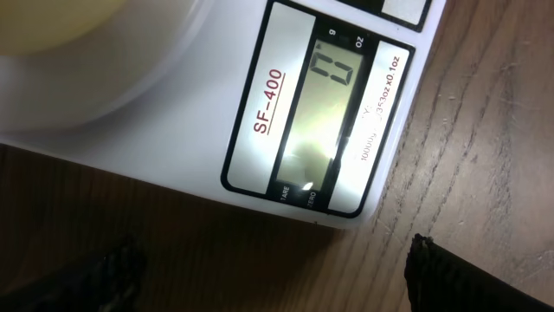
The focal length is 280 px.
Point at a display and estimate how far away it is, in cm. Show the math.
Location: (312, 141)
Edge pixels: (300, 186), (340, 47)
Size in the image = √((340 − 300)² + (186 − 47)²) = 145 px
Real size ≈ 5.2 cm
Depth = focal length × real size / size in the image = 280 × 5.2 / 145 = 10.0 cm
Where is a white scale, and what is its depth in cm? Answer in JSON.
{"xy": [262, 131], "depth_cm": 10.0}
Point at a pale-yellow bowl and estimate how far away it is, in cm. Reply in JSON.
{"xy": [41, 22], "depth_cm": 7.6}
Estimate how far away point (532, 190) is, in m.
0.13
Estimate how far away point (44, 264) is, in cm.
12.6
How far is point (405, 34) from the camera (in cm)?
10.2
